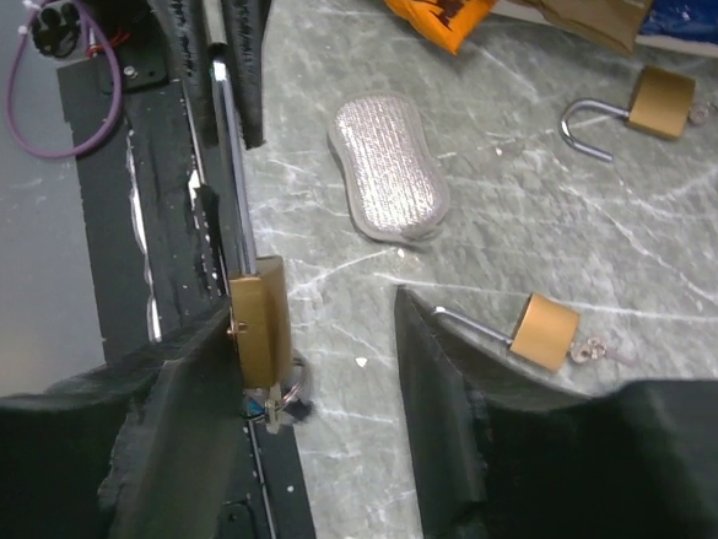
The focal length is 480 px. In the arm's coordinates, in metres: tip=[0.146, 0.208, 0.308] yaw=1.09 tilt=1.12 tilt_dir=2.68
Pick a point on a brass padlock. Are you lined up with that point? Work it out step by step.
Brass padlock: at (259, 319)
Where the gripper would land, going straight down: (347, 343)
Offset right in the image ≈ -0.011 m
Offset up in the image ≈ -0.009 m, after correcting for the viewing angle (in raw pixels, the point is above the landing spot)
Image right, in the arm's axes = (cos(yaw), sin(yaw)) = (cos(1.09), sin(1.09)) = (0.462, 0.887)
Image up, in the arm's axes = (-sin(yaw), cos(yaw)) = (-0.887, 0.462)
Move = offset right × image right + offset up × image up = -0.011 × (0.462, 0.887) + (-0.009) × (-0.887, 0.462) = (0.003, -0.014) m
Target = tip + move = (0.146, 0.208) + (0.003, -0.014) = (0.149, 0.194) m
Distance to move = √(0.003² + (-0.014)²) = 0.014 m
Lined up (within 0.02 m)? 0.014 < 0.02, so yes
